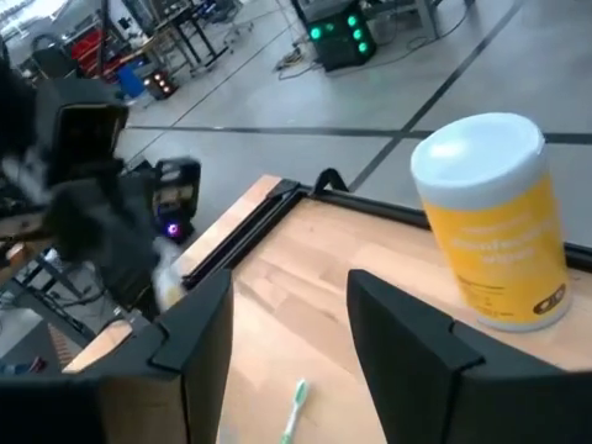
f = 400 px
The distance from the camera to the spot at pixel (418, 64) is 3.1 m.
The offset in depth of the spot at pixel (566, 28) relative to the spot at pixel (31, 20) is -1.9 m.
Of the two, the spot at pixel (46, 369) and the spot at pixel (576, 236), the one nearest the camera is the spot at pixel (576, 236).
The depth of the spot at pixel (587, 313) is 0.4 m.
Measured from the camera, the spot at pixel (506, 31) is 2.9 m away.
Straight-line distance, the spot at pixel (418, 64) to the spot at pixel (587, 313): 3.0 m.
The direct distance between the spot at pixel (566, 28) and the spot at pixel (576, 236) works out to 1.7 m.
